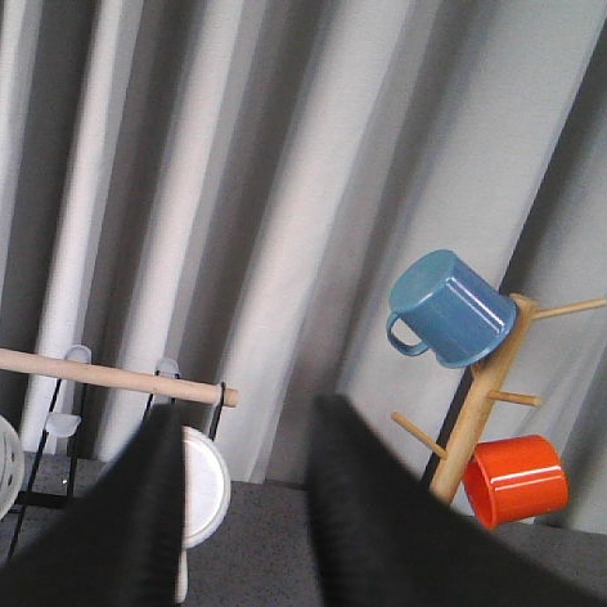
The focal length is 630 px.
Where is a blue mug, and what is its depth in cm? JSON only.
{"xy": [461, 318], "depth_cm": 48.2}
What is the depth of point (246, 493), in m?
0.652
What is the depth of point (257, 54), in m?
0.539
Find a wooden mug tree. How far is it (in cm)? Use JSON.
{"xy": [489, 373], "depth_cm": 51.3}
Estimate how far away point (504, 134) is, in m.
0.574
